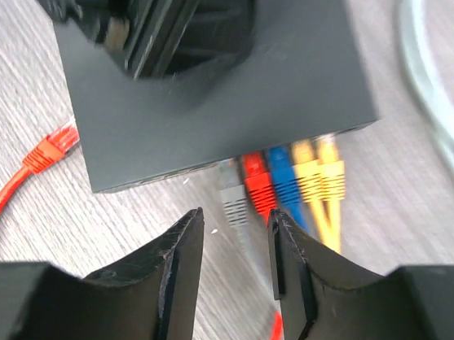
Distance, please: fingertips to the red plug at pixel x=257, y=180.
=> roughly 0.033 metres
